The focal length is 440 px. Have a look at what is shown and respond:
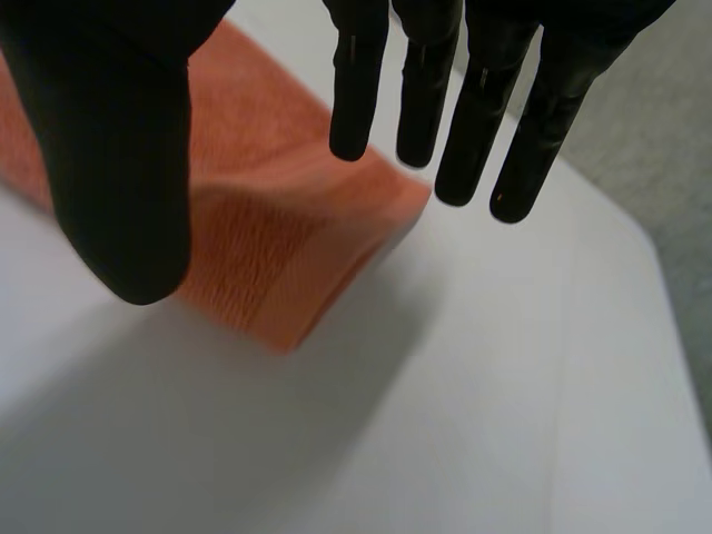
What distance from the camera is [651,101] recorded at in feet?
1.781

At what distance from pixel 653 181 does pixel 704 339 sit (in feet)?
0.839

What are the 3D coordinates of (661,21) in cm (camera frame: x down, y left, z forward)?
(-28.2, -36.0, 50.6)

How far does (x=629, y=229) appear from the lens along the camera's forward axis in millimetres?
543

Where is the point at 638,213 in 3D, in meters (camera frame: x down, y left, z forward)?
(-0.070, -0.397, 0.603)

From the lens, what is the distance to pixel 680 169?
561mm

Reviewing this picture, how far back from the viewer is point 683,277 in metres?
0.614

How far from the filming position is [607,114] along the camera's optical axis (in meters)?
0.568

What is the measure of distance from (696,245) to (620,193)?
0.401 feet

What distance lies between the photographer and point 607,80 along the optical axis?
55.2 centimetres

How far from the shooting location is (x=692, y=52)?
0.507 meters

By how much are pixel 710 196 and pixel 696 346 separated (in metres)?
0.233

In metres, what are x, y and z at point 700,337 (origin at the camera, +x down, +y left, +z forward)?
(0.109, -0.512, 0.638)

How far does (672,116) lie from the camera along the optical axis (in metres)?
0.540

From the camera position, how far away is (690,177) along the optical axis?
0.559 metres
